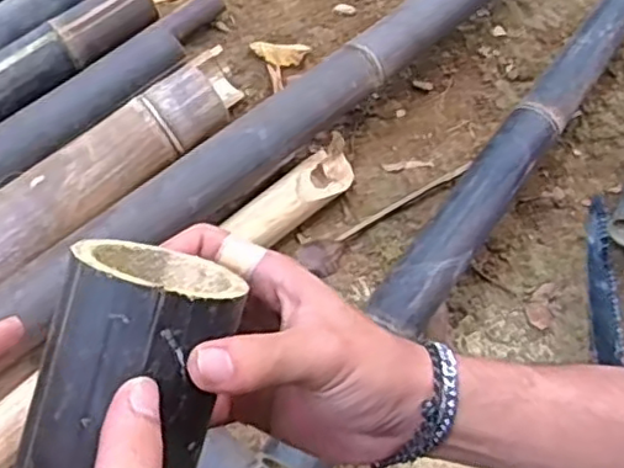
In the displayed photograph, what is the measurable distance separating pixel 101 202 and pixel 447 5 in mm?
530

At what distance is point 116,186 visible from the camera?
0.951 m

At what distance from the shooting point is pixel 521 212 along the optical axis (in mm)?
954

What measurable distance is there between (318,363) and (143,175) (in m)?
0.731

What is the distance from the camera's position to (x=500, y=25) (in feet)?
3.708

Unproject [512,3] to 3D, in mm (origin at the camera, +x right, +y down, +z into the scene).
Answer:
(329, -379, 1162)

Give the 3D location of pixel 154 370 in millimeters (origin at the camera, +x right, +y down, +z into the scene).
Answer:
(-54, 47, 265)

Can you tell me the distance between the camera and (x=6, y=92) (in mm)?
1070

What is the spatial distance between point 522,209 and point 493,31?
0.333 metres

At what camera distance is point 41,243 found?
0.903 metres

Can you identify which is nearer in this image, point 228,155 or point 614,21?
point 228,155

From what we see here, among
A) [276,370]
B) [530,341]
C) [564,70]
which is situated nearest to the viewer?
[276,370]

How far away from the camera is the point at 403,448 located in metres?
0.329

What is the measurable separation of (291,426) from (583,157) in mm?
787

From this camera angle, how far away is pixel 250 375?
264 mm

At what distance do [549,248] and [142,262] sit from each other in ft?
2.342

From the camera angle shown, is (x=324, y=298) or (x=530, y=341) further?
(x=530, y=341)

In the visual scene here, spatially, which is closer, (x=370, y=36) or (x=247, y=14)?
(x=370, y=36)

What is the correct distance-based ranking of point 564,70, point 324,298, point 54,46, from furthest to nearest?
point 54,46, point 564,70, point 324,298

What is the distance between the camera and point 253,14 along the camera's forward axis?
1.202 m

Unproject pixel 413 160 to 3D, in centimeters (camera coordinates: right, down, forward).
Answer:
(14.3, -10.3, 100.9)

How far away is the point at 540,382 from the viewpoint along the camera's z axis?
1.083 feet

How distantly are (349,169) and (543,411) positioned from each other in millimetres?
686
